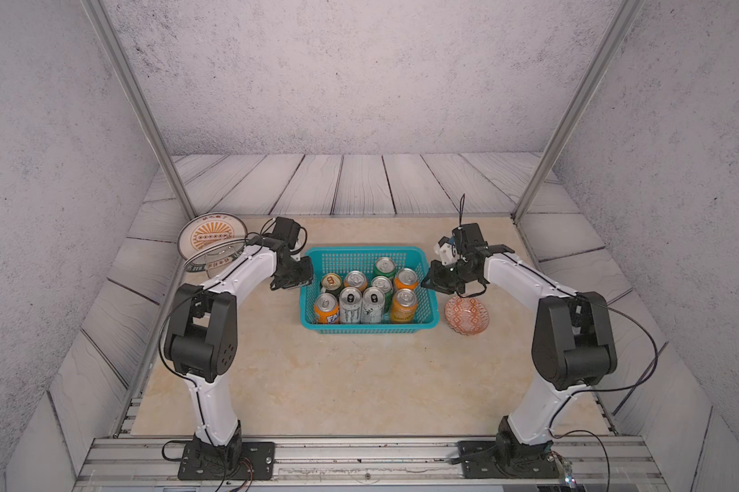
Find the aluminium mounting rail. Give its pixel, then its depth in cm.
(295, 462), 75.7 cm
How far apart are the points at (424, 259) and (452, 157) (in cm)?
35.1
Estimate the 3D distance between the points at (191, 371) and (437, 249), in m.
0.648
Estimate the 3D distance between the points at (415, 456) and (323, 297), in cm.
41.1
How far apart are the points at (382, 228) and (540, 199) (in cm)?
53.7
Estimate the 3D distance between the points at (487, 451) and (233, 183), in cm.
102.8
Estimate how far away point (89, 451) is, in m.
0.763
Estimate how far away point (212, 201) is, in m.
1.226
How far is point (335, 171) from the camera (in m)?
1.121
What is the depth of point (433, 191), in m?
1.182
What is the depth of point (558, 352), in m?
0.491
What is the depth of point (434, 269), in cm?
84.9
